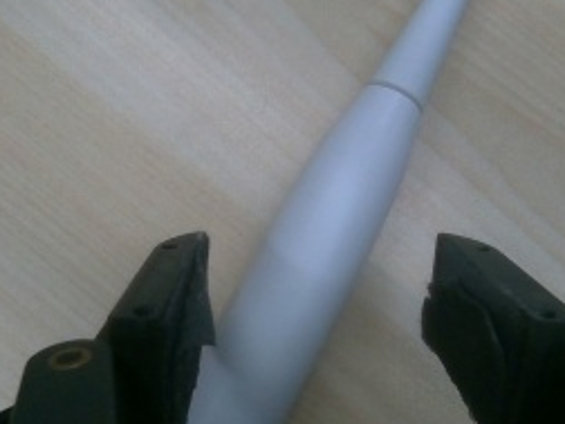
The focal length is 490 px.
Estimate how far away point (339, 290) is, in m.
0.121
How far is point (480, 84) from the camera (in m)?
0.140
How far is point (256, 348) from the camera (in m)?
0.105
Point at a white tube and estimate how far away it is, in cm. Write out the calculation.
Location: (297, 286)
Endpoints: (276, 219), (360, 266)
Span in pixels = sqrt((360 - 276)**2 + (266 - 219)**2) = 96 px
Real span ~ 2.4 cm
Depth = focal length * real span / span in pixels = 490 * 2.4 / 96 = 12.2 cm
